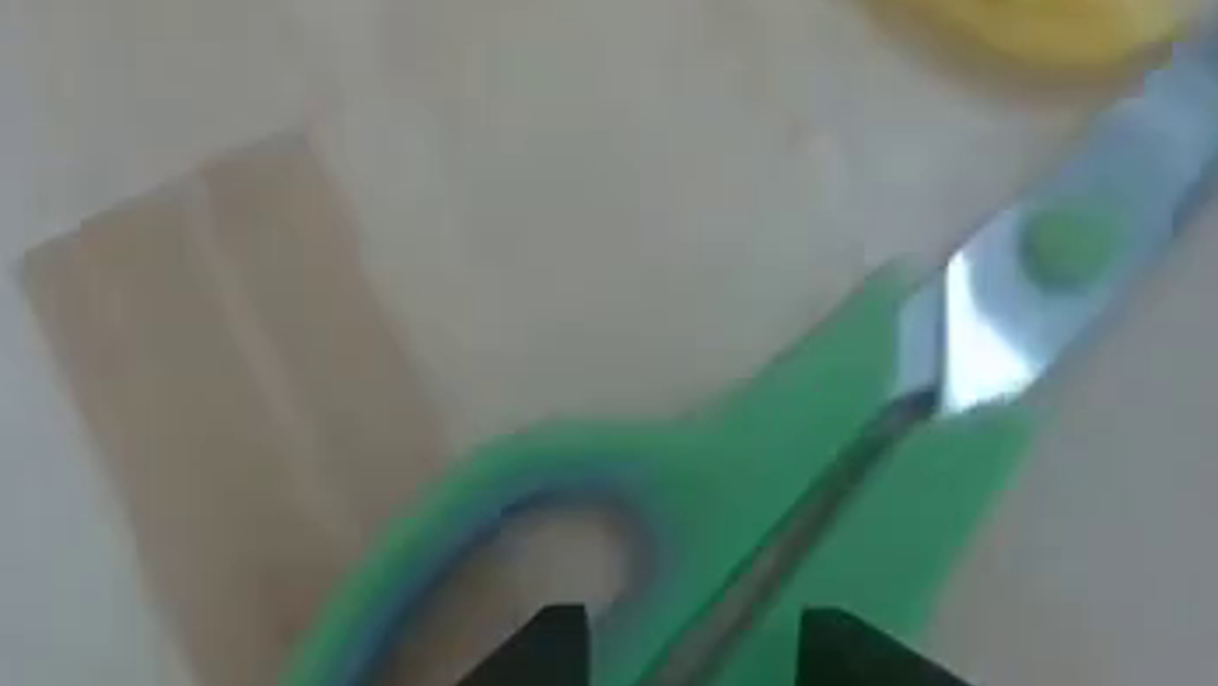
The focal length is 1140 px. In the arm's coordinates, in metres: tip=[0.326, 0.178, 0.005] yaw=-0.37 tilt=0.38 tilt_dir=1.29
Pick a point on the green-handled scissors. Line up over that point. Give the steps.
Green-handled scissors: at (621, 568)
Spot straight below the gripper: (688, 629)
Offset right in the image ≈ -0.008 m
Offset up in the image ≈ 0.007 m
Image right, in the arm's axes = (cos(yaw), sin(yaw)) = (cos(-0.37), sin(-0.37)) = (0.932, -0.362)
Image up, in the arm's axes = (-sin(yaw), cos(yaw)) = (0.362, 0.932)
Move = offset right × image right + offset up × image up = -0.008 × (0.932, -0.362) + 0.007 × (0.362, 0.932) = (-0.005, 0.009) m
Goal = tip + move = (0.326, 0.178) + (-0.005, 0.009) = (0.321, 0.187) m
Distance to move = √((-0.005)² + 0.009²) = 0.010 m
Already lined up (within 0.02 m)? 0.010 < 0.02, so yes
